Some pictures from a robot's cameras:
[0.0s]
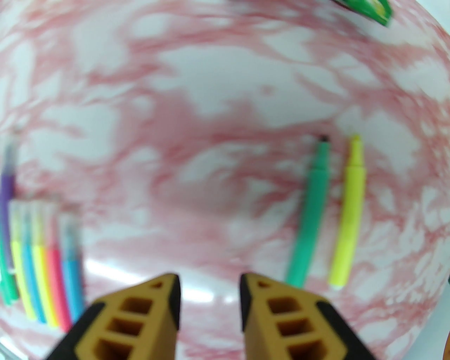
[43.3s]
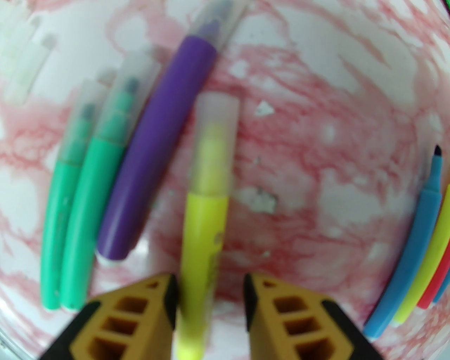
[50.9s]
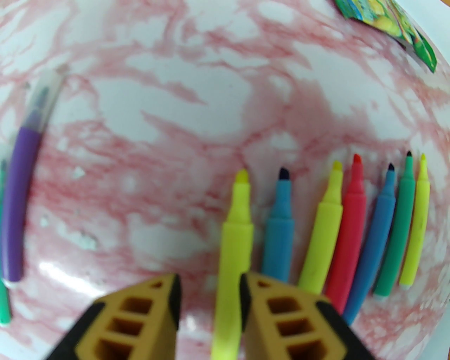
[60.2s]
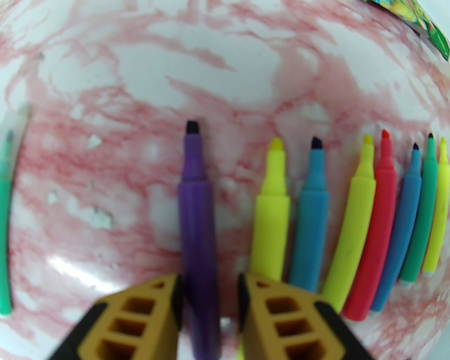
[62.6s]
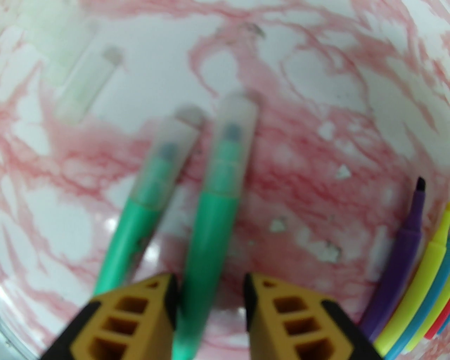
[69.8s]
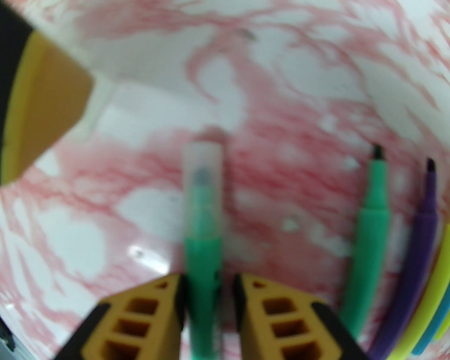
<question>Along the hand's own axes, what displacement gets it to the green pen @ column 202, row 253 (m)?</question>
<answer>left by 0.005 / up by 0.018 / forward by 0.004</answer>
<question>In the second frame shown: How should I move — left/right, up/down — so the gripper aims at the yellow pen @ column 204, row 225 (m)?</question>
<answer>left by 0.004 / up by 0.031</answer>
